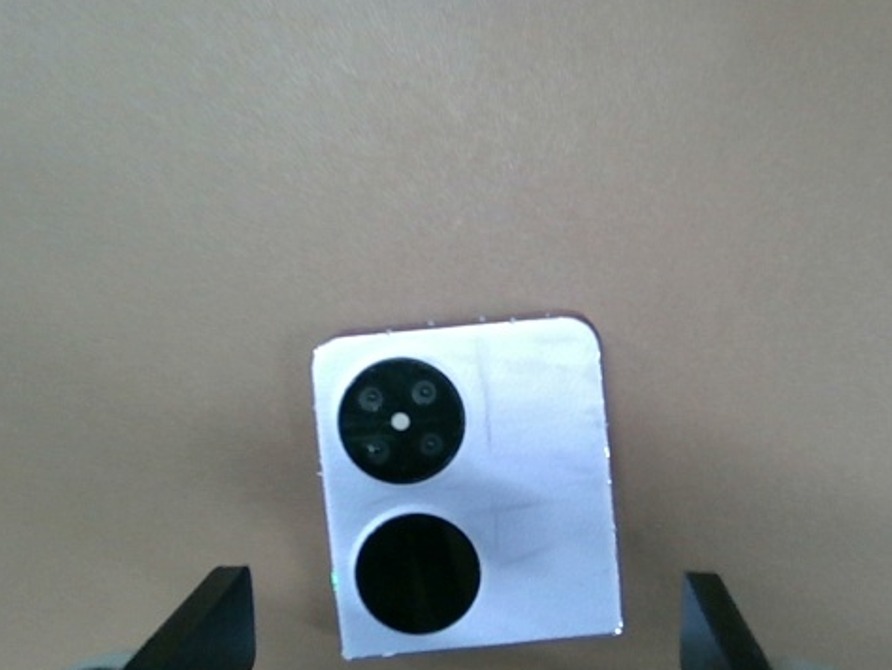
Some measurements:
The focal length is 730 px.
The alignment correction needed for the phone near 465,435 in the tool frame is 0.004 m left and 0.027 m up.
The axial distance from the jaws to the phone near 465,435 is 0.031 m.
